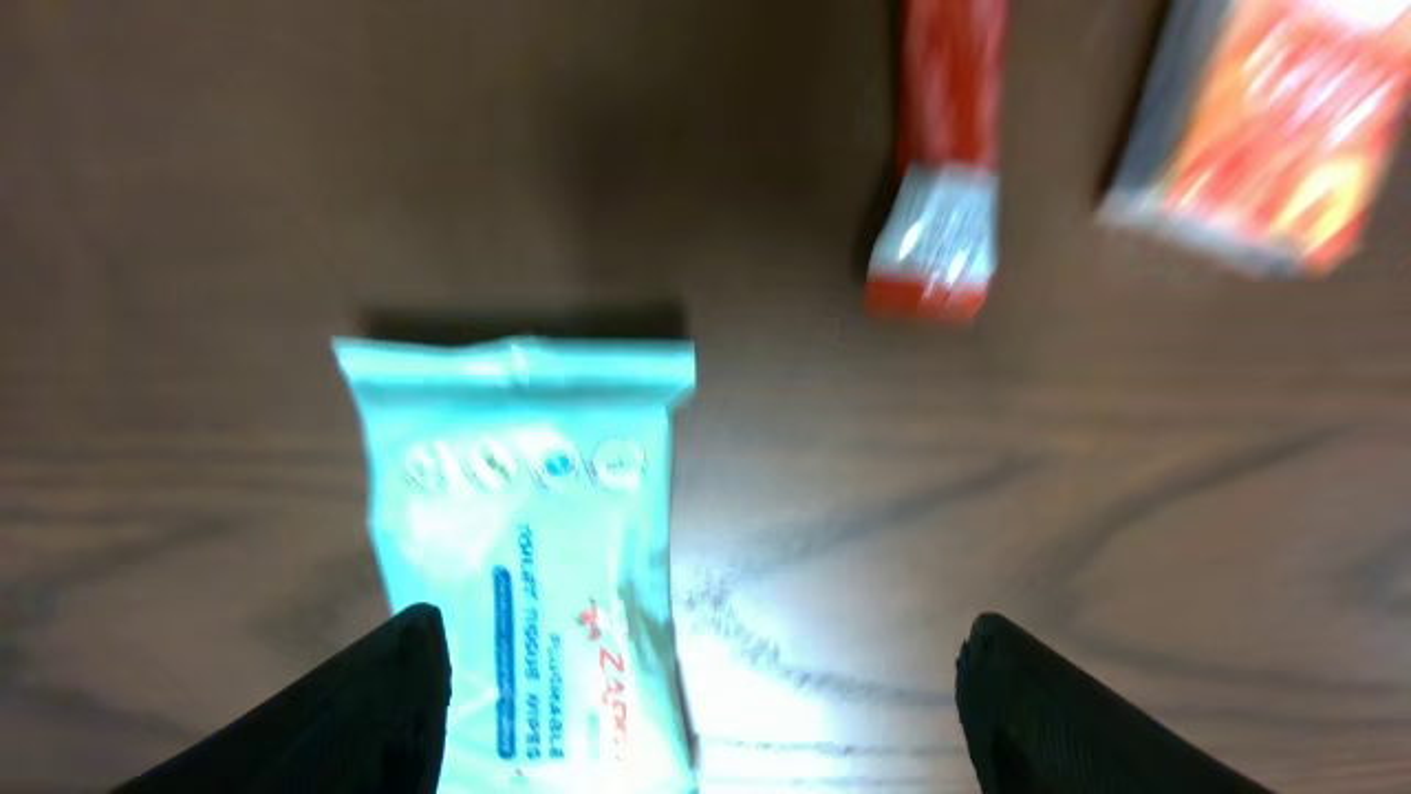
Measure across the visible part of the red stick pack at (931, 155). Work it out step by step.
Real size: about 2.6 cm
Opposite edges: (893, 151), (996, 163)
Size in the image = sqrt((996 - 893)^2 + (163 - 151)^2) = 104 px
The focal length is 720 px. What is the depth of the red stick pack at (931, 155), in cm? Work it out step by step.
Distance from the camera = focal length * real size / size in the image = 720 * 2.6 / 104 = 18.0 cm
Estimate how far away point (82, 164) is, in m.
0.180
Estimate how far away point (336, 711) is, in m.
0.068
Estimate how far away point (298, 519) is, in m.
0.195
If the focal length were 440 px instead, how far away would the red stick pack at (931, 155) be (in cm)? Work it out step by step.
Distance from the camera = focal length * real size / size in the image = 440 * 2.6 / 104 = 11.0 cm
